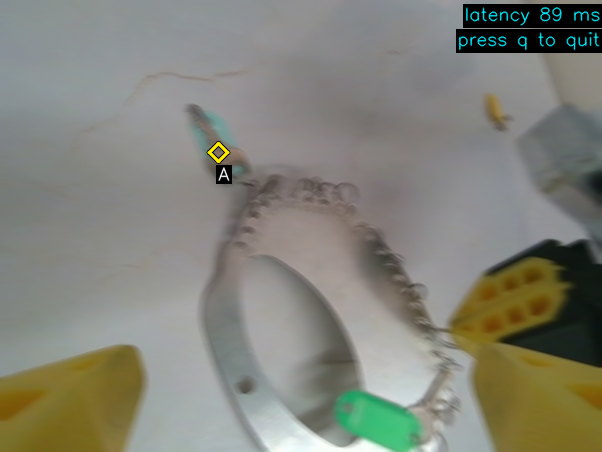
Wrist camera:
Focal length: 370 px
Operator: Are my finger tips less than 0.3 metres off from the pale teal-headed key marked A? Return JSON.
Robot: {"answer": true}
